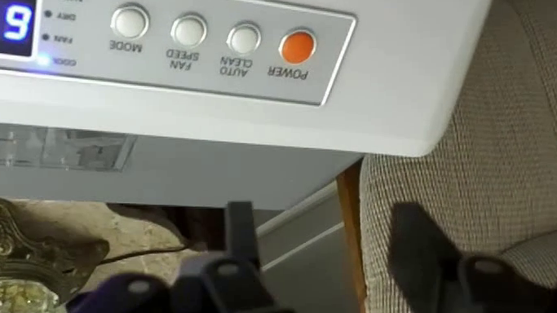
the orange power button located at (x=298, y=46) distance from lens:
274 millimeters
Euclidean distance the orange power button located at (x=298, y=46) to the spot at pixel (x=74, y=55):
99 millimeters
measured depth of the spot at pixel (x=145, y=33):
248 millimeters
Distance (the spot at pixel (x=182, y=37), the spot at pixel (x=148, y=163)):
106 millimeters
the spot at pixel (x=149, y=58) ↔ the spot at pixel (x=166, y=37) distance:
12 millimeters
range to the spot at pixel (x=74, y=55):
243 millimeters
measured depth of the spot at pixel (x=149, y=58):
255 millimeters
